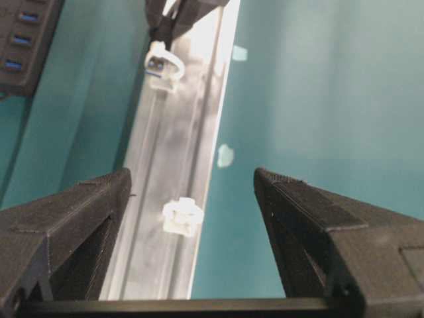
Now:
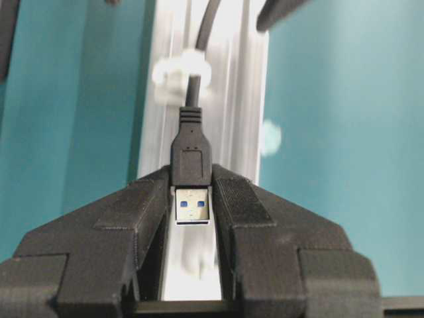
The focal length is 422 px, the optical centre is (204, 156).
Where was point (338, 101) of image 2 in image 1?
[277, 138]
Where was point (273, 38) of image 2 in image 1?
[235, 91]
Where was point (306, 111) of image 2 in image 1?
[254, 143]
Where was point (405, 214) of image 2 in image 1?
hidden
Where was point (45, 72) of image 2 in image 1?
[66, 95]
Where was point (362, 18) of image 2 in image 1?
[297, 85]
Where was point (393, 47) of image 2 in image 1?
[318, 106]
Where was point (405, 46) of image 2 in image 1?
[326, 106]
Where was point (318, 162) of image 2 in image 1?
hidden
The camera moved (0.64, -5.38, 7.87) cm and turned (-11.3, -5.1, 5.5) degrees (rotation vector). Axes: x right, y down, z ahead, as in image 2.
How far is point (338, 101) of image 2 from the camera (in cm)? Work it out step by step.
In image 1: (277, 138)
Lens distortion: small
Corrected for the turn = (277, 138) rotated by (11.3, 5.1, -5.5) degrees = (313, 42)
Shift in y = 42 - 101 = -59 px
Pixels from centre = 42 - 156 = -114 px
Depth = (focal length * move down - pixels from centre * move ahead) / shift = (422 * (-5.38) - (-114) * 7.87) / (-59) = (-2270.36 - (-897.18)) / (-59) = -1373.18 / (-59) = 23.3 cm
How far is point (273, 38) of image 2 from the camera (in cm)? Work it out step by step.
In image 1: (235, 91)
Lens distortion: small
Corrected for the turn = (235, 91) rotated by (11.3, 5.1, -5.5) degrees = (265, -4)
Shift in y = -4 - 38 = -42 px
Pixels from centre = -4 - 156 = -160 px
Depth = (focal length * move down - pixels from centre * move ahead) / shift = (422 * (-5.38) - (-160) * 7.87) / (-42) = (-2270.36 - (-1259.2)) / (-42) = -1011.16 / (-42) = 24.1 cm
